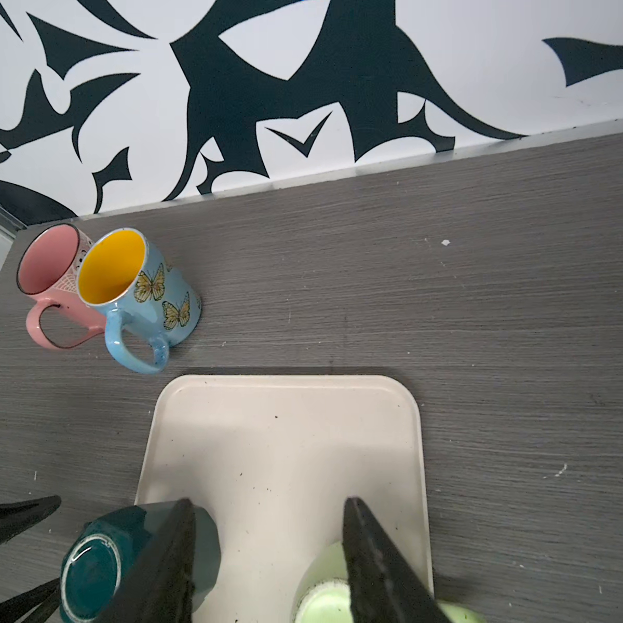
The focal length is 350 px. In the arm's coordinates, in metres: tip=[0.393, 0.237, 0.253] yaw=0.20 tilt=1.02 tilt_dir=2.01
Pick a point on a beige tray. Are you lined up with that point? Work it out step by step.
Beige tray: at (262, 446)
Where the gripper would land if it went straight down: (372, 519)
Offset right in the image ~ -0.095 m
Offset up in the image ~ 0.060 m
Image right, in the arm's axes = (cos(yaw), sin(yaw)) = (cos(0.20), sin(0.20)) = (0.980, 0.199)
Image up, in the arm's axes = (-sin(yaw), cos(yaw)) = (-0.199, 0.980)
Move = offset right * image right + offset up * image up = -0.095 * (0.980, 0.199) + 0.060 * (-0.199, 0.980) = (-0.105, 0.040) m
Goal = tip + move = (0.393, 0.237) + (-0.105, 0.040) = (0.288, 0.277) m
Distance to move = sqrt((-0.105)**2 + 0.040**2) = 0.112 m
Lined up (within 0.02 m)? 0.112 >= 0.02, so no
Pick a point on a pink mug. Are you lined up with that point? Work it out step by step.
Pink mug: at (58, 249)
Where the gripper would land if it went straight down: (372, 519)
Offset right in the image ~ -0.308 m
Offset up in the image ~ 0.266 m
Image right, in the arm's axes = (cos(yaw), sin(yaw)) = (cos(0.20), sin(0.20)) = (0.980, 0.199)
Image up, in the arm's axes = (-sin(yaw), cos(yaw)) = (-0.199, 0.980)
Move = offset right * image right + offset up * image up = -0.308 * (0.980, 0.199) + 0.266 * (-0.199, 0.980) = (-0.355, 0.199) m
Goal = tip + move = (0.393, 0.237) + (-0.355, 0.199) = (0.038, 0.436) m
Distance to move = sqrt((-0.355)**2 + 0.199**2) = 0.407 m
Lined up (within 0.02 m)? 0.407 >= 0.02, so no
